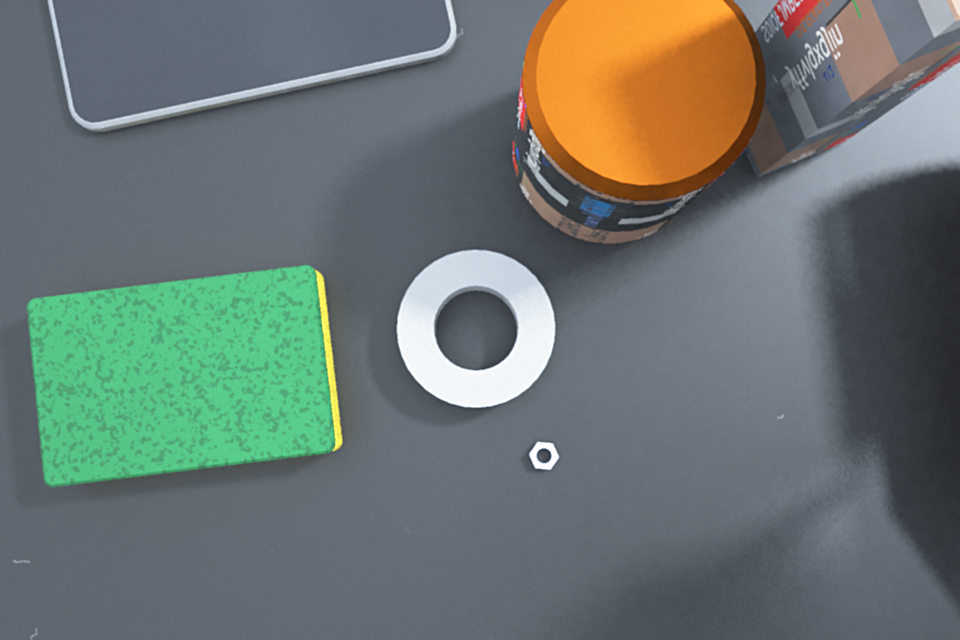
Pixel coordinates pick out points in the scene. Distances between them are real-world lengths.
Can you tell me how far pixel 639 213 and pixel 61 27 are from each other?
0.242 metres

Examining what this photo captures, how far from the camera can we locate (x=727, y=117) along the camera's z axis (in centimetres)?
35.0

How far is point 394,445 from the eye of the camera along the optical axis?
1.487ft

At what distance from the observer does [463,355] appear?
0.456 metres

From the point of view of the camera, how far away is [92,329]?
16.98 inches

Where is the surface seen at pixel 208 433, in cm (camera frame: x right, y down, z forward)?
(-10.0, 4.2, 42.9)

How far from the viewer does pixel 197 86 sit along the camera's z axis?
45.4 cm

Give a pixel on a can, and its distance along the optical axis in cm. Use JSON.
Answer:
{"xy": [633, 111], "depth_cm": 35.0}

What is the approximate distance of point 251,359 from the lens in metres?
0.431

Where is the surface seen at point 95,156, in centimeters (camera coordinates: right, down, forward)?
(-15.2, -6.4, 46.1)

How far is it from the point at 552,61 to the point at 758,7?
151mm

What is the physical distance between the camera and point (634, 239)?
0.449 m

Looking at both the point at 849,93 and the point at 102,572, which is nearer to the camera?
the point at 849,93

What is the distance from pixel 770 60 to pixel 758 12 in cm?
8.0

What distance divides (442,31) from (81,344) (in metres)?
0.181

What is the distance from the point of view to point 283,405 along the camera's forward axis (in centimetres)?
42.9

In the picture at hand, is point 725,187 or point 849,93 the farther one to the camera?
point 725,187

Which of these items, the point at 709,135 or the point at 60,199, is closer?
the point at 709,135
